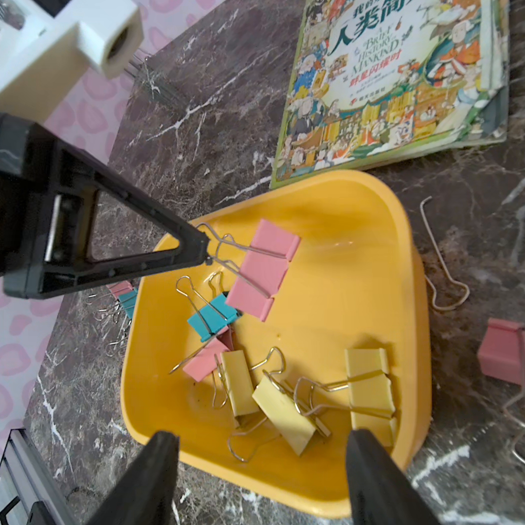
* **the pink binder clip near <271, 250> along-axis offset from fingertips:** 10.8 centimetres
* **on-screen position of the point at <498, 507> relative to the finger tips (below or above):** below
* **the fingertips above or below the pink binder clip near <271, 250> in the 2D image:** below
